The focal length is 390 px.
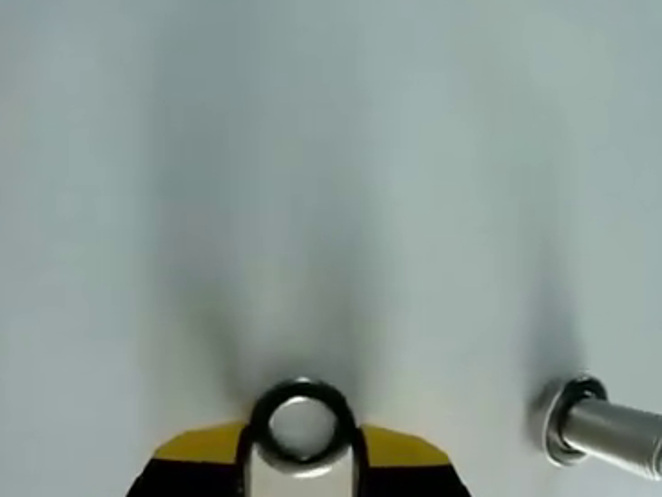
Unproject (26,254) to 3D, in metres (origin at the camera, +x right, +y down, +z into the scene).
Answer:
(-0.122, 0.001, 0.120)

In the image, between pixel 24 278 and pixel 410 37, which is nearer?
pixel 24 278

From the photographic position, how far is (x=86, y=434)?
111mm

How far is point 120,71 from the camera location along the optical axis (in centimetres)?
13.6

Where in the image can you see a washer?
[260,427]

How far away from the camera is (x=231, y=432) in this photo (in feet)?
0.30

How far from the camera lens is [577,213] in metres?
0.14

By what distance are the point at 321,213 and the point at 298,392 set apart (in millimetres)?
60

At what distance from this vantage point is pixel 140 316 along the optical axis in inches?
4.75

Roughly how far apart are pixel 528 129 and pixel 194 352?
0.16 meters

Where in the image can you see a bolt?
[619,438]

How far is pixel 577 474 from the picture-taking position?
0.12 meters

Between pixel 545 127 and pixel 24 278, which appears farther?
pixel 545 127

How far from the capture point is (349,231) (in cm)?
13.1

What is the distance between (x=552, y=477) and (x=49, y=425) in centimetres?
20.6

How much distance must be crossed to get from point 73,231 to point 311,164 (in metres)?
0.09

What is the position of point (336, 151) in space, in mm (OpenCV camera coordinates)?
(2, -35, 135)

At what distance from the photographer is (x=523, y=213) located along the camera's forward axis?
0.450ft

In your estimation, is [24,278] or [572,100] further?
[572,100]
